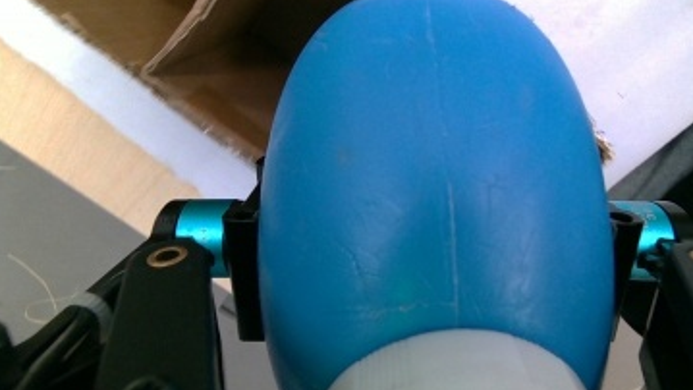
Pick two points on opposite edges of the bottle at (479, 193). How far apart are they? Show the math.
Real size ≈ 6.1 cm
Endpoints: (261, 193), (605, 193)
Size in pixels = 605 - 261 = 344 px
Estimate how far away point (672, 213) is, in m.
0.090
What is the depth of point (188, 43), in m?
0.148
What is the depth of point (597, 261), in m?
0.069
